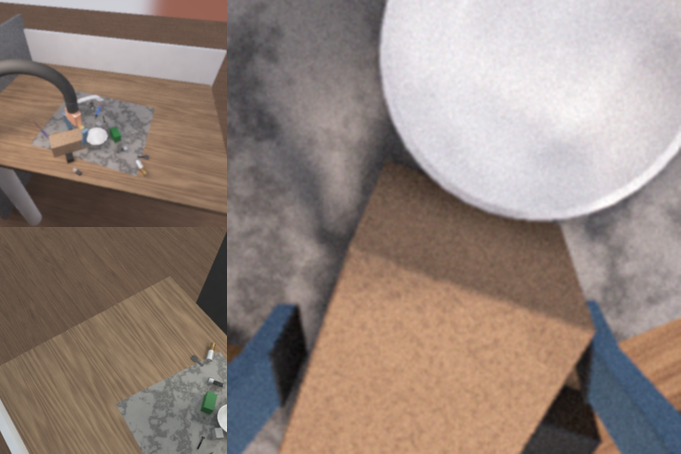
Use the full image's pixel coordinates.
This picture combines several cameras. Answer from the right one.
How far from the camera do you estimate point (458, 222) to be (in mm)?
174

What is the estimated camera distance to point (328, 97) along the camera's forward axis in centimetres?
18.8

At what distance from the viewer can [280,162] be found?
0.199 metres

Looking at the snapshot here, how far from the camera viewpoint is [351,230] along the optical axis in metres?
0.210

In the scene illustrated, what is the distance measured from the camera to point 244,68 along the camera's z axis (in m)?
0.185

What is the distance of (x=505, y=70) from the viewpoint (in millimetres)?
177

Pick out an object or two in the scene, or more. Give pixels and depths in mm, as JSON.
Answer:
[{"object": "bowl", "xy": [547, 45], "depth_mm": 173}, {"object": "cube", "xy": [559, 440], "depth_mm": 216}, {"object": "box", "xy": [415, 396], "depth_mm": 158}]
